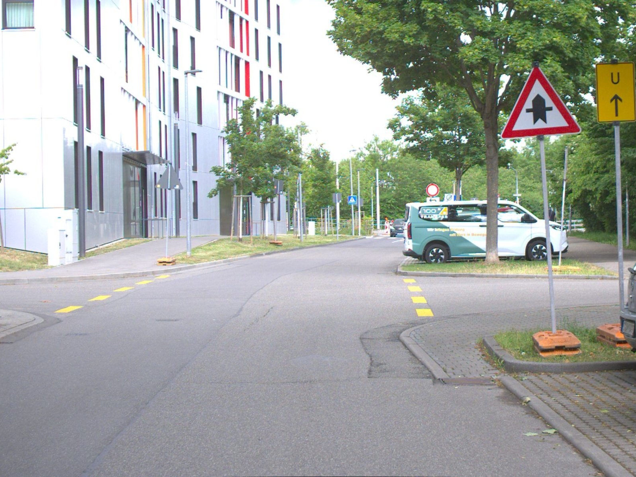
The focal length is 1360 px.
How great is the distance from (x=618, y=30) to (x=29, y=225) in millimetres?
19383

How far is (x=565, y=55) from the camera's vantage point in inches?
1277

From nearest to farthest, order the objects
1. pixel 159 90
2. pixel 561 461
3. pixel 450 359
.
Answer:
pixel 561 461 < pixel 450 359 < pixel 159 90

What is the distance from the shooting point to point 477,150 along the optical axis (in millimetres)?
62014

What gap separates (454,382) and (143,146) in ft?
158

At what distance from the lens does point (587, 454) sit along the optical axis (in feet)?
29.0

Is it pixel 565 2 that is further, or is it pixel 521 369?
pixel 565 2

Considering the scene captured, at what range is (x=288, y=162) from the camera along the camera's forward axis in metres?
57.8

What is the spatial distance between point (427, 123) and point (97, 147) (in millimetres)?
23757

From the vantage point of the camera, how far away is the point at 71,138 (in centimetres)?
4318

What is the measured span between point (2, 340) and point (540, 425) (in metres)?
8.42

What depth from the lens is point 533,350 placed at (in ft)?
47.4

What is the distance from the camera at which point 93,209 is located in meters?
46.1

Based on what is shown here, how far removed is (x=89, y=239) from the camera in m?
41.6

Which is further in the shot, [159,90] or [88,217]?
[159,90]

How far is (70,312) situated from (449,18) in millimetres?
13785

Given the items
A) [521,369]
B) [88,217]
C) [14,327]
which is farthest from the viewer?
[88,217]

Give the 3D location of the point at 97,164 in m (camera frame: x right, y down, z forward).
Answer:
(-6.99, -2.32, 43.27)

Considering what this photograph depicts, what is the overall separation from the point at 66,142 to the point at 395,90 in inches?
452

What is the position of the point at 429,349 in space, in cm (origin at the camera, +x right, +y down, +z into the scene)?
(128, 128, 1569)

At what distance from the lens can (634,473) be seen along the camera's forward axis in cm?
805

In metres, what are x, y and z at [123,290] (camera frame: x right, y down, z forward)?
(-4.09, 1.08, 28.65)

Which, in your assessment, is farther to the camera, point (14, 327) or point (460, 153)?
point (460, 153)
